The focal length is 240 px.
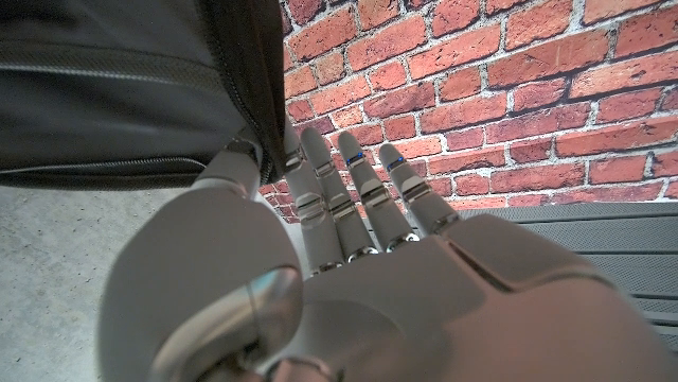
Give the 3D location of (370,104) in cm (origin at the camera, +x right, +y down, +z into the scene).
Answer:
(10.0, -23.4, 65.1)

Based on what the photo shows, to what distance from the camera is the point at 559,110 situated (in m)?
0.52

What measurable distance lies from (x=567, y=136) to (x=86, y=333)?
1.37 meters

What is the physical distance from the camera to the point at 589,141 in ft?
1.75

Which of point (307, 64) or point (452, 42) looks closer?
point (452, 42)

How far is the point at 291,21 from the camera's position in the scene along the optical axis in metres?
0.58

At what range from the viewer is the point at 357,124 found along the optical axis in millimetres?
711

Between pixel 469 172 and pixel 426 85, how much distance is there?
0.857 feet

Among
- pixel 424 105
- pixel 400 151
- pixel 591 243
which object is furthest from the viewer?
pixel 591 243

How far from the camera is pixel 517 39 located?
18.21 inches

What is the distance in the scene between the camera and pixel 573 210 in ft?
3.81

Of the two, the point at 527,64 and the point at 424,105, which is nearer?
the point at 527,64

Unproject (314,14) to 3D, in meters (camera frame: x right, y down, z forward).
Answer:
(-0.046, -0.390, 0.550)

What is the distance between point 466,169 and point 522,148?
0.427 ft

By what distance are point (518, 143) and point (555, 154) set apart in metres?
0.08

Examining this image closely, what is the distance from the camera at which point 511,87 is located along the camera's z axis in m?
0.51

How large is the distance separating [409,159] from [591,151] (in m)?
0.40

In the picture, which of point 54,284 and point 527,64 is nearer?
point 527,64

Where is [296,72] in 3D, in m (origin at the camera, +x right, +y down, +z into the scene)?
(-0.106, -0.318, 0.659)

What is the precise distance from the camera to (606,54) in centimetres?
42.9

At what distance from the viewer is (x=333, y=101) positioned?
675 mm

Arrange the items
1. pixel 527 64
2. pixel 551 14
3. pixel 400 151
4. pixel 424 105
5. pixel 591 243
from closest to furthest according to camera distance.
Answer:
pixel 551 14 < pixel 527 64 < pixel 424 105 < pixel 400 151 < pixel 591 243

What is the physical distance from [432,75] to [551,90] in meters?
0.24
